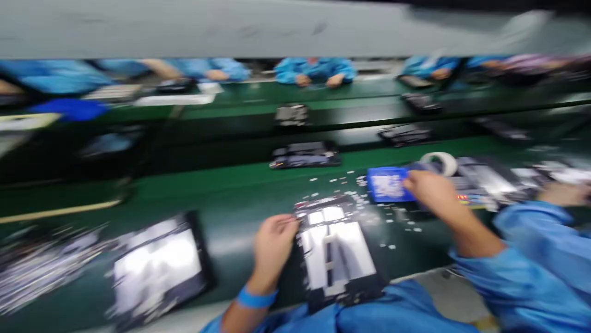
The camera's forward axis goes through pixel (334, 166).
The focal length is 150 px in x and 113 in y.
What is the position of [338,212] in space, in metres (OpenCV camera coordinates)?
(0.011, 0.159, 0.385)

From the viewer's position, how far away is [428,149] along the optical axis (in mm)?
600

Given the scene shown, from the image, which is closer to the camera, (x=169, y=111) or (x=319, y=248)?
(x=319, y=248)

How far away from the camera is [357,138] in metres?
0.670

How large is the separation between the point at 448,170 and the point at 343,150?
13.49 inches

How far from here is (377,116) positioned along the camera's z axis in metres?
1.285

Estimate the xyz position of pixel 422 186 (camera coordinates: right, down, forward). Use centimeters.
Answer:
(19.1, 5.6, 31.5)

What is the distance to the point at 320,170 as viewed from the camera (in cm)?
53.3

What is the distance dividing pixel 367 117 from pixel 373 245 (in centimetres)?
126.1

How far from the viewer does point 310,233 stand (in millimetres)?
351

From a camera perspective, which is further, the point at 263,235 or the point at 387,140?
the point at 387,140

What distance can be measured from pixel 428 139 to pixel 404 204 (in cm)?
40.9

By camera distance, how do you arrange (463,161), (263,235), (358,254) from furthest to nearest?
(463,161), (358,254), (263,235)

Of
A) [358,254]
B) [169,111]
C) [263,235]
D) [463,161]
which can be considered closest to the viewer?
[263,235]

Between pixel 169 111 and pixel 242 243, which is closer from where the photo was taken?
pixel 242 243

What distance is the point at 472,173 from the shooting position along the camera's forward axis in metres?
0.527

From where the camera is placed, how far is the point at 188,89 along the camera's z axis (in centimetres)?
85.7

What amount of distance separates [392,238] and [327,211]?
0.666 ft

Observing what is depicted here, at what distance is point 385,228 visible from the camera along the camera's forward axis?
0.412 meters

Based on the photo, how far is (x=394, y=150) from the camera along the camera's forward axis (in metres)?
0.595

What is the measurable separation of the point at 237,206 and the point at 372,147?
1.801 ft

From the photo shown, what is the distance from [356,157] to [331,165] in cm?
10.5

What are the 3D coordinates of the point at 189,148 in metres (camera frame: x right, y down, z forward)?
(-0.618, -0.100, 0.625)
